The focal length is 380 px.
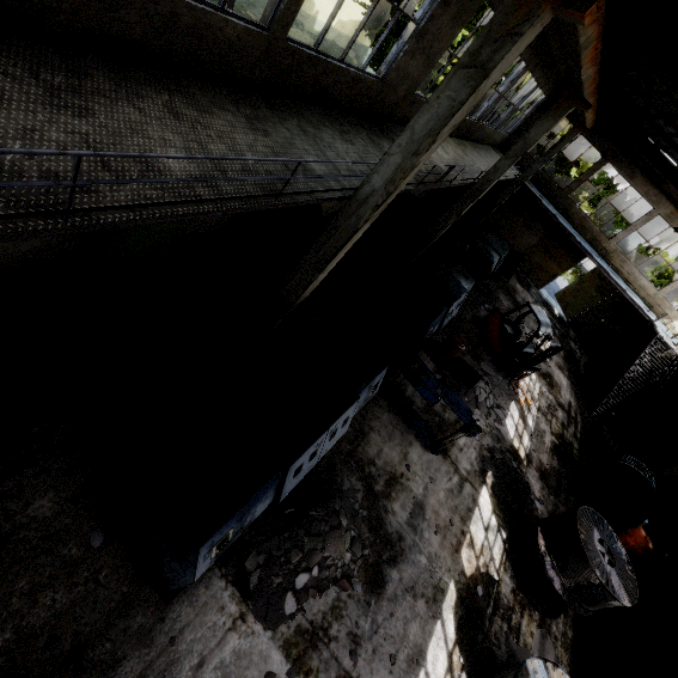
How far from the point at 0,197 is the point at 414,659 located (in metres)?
8.90

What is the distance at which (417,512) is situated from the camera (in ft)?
29.5

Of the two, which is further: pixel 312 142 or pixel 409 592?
pixel 409 592

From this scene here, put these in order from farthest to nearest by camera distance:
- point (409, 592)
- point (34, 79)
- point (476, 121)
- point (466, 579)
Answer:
1. point (476, 121)
2. point (466, 579)
3. point (409, 592)
4. point (34, 79)

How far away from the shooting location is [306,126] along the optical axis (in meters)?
7.08

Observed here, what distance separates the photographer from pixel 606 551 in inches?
374

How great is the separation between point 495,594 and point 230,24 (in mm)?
12137

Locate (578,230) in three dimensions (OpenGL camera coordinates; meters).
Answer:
(14.94, 6.82, -23.45)

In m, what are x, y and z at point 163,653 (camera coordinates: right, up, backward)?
(-2.28, -4.07, -5.19)

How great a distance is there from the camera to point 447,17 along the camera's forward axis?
8495 mm

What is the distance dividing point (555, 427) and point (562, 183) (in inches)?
788

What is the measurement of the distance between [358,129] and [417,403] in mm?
7468

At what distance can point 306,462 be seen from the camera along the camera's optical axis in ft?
20.4

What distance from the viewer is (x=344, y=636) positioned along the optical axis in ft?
21.7

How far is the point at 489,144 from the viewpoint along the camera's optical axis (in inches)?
845

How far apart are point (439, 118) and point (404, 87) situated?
575 centimetres

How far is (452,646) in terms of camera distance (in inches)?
303

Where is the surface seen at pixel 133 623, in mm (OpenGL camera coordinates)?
(-2667, -3682, -5171)

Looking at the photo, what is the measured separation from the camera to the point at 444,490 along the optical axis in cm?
990

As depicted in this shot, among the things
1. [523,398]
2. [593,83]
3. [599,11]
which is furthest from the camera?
[523,398]

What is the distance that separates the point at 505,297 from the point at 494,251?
3.73 meters

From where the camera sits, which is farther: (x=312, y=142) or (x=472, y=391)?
(x=472, y=391)

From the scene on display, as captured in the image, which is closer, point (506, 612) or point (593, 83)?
point (506, 612)
